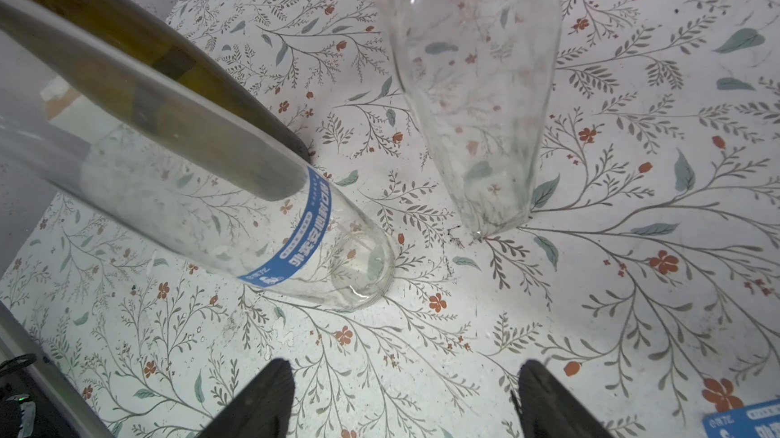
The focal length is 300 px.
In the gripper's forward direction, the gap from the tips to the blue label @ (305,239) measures 7.5 cm.
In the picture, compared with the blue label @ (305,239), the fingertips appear lower.
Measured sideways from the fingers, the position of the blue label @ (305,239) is 5.5 cm to the left.
